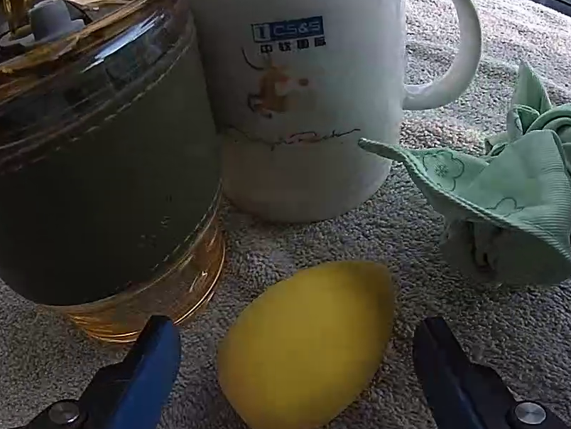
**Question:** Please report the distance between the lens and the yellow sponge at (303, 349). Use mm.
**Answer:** 102mm.

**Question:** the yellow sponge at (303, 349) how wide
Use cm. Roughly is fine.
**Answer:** 4cm.

